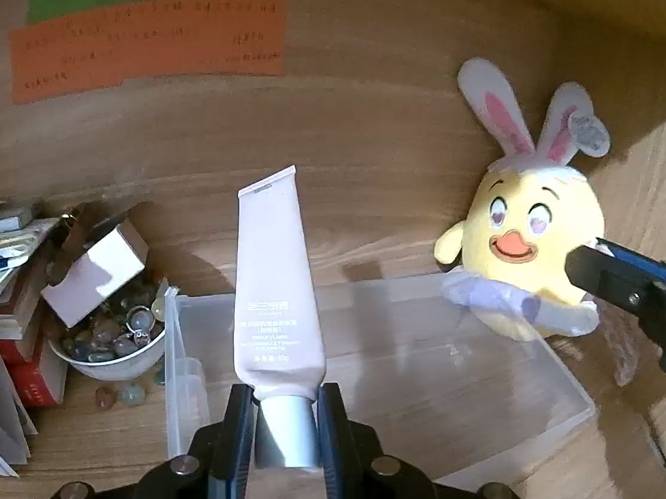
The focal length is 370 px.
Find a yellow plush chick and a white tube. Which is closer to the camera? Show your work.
Yellow plush chick: pixel (535, 208), depth ≈ 26.0 cm
White tube: pixel (279, 346), depth ≈ 13.0 cm
Depths: 13.0 < 26.0
Closer to the camera: white tube
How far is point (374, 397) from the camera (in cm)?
27.2
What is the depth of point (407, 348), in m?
0.316
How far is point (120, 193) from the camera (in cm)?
26.4
